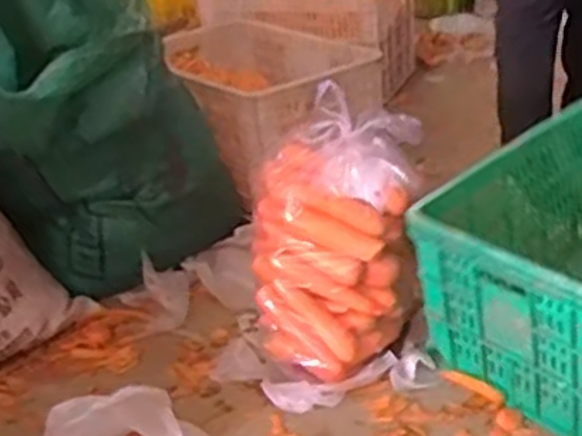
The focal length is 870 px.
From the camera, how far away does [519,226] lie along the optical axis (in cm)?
126.5

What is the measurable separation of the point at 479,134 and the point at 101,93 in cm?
100.9

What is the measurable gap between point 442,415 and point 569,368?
20.0 cm

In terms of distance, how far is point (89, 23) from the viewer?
1500 mm

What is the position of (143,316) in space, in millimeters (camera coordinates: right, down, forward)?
(-243, 164, 1443)

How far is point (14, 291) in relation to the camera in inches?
53.65

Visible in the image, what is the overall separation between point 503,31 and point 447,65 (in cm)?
86.8

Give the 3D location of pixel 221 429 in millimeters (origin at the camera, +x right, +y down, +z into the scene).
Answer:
(-95, 288, 1170)

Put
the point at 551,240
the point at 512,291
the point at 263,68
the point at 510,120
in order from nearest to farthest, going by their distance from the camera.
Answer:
1. the point at 512,291
2. the point at 551,240
3. the point at 510,120
4. the point at 263,68

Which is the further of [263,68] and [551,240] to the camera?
[263,68]

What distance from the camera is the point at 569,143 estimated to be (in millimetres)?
1407

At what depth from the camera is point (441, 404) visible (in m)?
1.167

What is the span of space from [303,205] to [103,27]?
0.559m

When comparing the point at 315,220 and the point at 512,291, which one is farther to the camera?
the point at 315,220

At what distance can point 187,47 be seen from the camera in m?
1.982

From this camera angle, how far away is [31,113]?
126.5 cm

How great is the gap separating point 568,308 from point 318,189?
0.371 metres

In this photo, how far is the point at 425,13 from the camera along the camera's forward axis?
2.733 metres

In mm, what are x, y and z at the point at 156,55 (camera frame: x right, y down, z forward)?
(-217, -261, 1441)

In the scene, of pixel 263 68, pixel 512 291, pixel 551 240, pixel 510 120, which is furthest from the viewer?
pixel 263 68

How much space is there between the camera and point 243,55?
1997mm

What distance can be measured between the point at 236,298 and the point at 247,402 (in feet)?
0.904
